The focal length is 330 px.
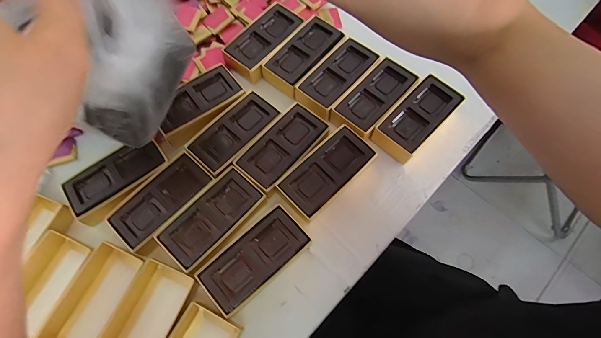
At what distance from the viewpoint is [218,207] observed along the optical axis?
1.203 ft

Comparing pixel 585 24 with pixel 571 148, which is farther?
pixel 585 24

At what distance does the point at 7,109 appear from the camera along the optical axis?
0.120 m

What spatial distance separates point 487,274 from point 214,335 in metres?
0.949

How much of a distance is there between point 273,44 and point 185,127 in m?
0.169

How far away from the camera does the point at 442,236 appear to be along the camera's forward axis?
3.531ft

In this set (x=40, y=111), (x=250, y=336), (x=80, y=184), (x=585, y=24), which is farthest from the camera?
(x=585, y=24)

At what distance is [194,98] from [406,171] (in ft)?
0.930

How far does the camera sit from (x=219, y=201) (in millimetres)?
369

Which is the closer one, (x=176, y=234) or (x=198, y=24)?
(x=176, y=234)

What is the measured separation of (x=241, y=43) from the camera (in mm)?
452

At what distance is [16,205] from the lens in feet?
0.412

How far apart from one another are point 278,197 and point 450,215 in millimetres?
933

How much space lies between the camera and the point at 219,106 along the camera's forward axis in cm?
41.6

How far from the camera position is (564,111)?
234mm

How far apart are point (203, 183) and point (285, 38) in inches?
9.06

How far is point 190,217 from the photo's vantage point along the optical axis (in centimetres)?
36.0

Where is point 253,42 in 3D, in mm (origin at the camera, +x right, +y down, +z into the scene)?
(-65, -176, 456)

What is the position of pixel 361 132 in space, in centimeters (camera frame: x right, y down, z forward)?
(7.4, -4.4, 39.8)

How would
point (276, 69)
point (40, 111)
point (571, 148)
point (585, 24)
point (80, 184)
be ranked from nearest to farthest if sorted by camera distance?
point (40, 111) < point (571, 148) < point (80, 184) < point (276, 69) < point (585, 24)

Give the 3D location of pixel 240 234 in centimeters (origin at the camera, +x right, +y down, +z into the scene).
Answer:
(-6.5, 7.1, 35.5)

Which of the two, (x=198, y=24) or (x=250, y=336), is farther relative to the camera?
(x=198, y=24)
